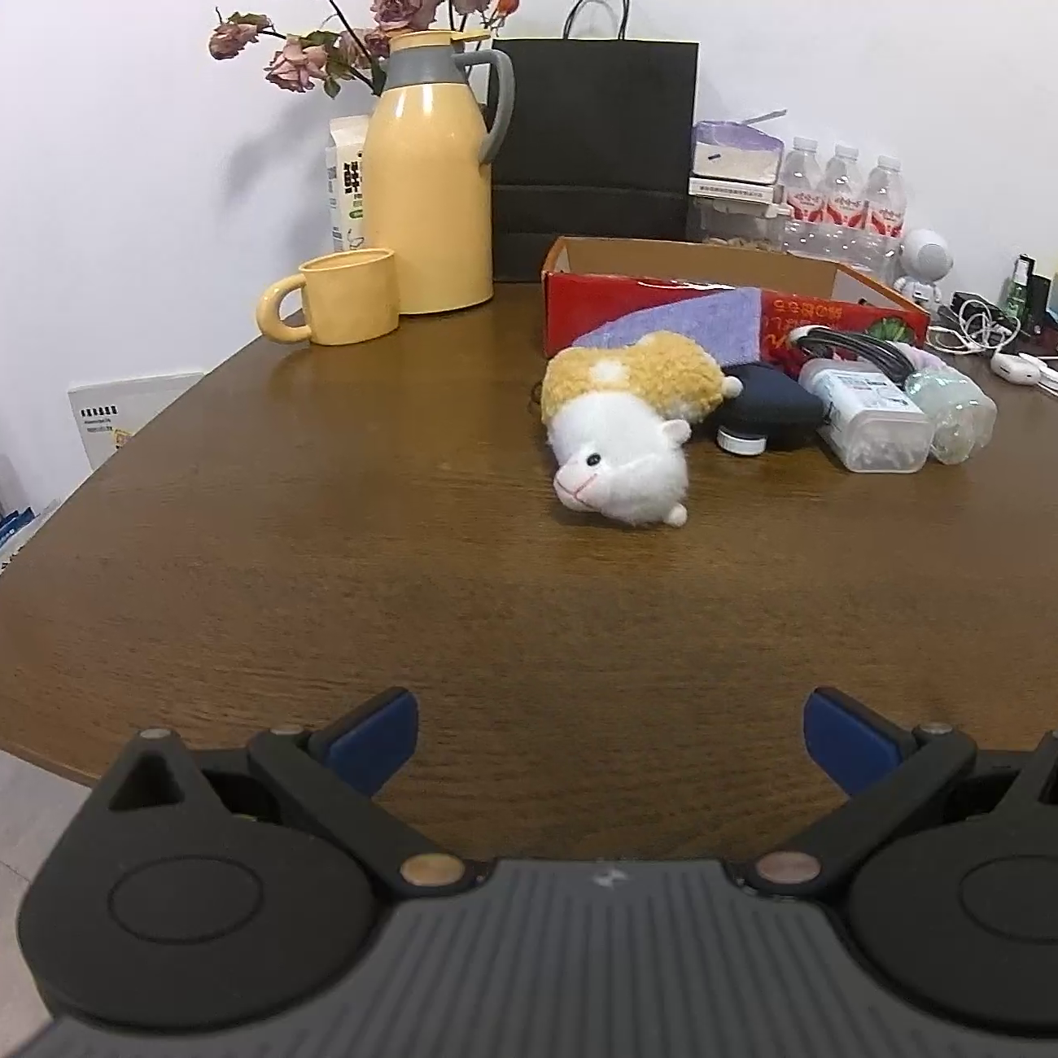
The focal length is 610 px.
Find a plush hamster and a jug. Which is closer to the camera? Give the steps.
Plush hamster: at (664, 369), depth ≈ 31.3 cm
Jug: at (429, 148), depth ≈ 47.1 cm
Comparison: 31.3 < 47.1
Closer: plush hamster
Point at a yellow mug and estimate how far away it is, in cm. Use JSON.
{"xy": [352, 299], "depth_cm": 47.8}
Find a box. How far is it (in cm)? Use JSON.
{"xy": [596, 281], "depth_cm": 43.3}
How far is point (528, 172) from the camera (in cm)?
62.5
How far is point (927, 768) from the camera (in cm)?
7.8
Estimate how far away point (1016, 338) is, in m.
0.759
